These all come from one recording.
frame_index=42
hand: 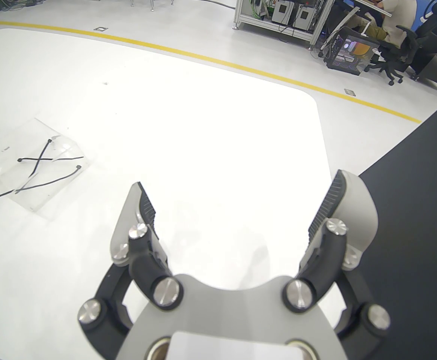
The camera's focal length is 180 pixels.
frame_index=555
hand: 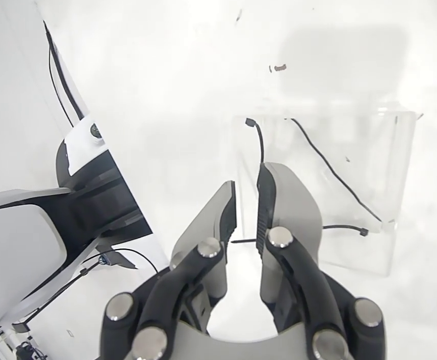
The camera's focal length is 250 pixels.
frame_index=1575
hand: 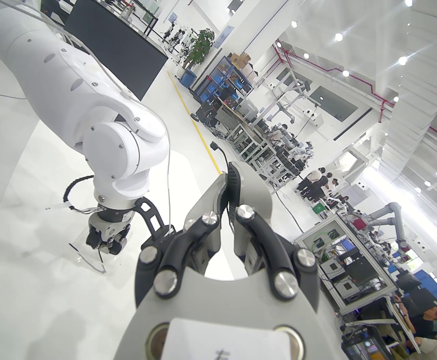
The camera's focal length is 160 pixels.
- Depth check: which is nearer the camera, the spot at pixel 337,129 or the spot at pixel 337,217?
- The spot at pixel 337,217.
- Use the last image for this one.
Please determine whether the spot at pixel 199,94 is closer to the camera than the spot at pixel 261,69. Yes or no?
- Yes.
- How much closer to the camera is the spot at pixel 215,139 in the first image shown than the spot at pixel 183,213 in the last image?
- 30.1 cm.
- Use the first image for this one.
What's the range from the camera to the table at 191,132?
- Approximately 31.8 cm.
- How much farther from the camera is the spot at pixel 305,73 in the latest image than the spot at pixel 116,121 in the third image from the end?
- 574.6 cm.
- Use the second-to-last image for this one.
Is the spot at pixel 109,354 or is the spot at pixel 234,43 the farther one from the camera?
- The spot at pixel 234,43.
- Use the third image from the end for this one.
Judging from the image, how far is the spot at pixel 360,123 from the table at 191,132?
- Approximately 205.4 cm.
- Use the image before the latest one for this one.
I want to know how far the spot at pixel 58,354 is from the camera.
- Approximately 434.4 cm.
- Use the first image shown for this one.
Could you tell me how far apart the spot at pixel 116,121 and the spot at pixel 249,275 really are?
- Approximately 32.1 cm.
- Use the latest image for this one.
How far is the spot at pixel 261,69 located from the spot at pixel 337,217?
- Approximately 634.8 cm.
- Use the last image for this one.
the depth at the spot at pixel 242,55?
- Approximately 472.8 cm.
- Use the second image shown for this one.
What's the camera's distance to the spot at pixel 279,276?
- Approximately 8.2 cm.
